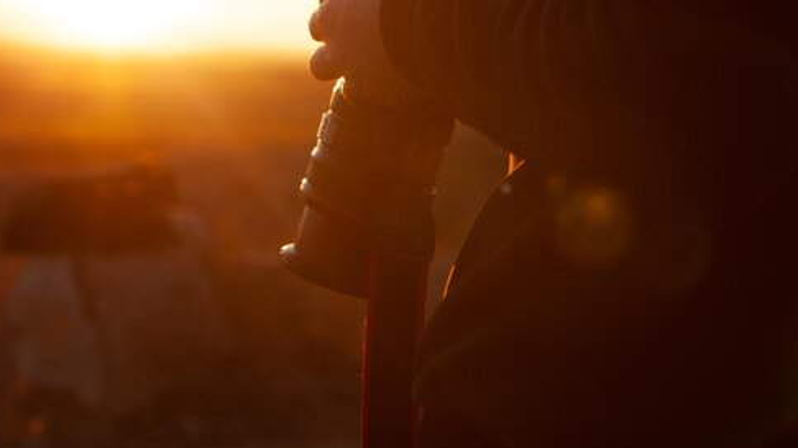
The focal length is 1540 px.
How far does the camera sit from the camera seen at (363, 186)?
105.7 cm
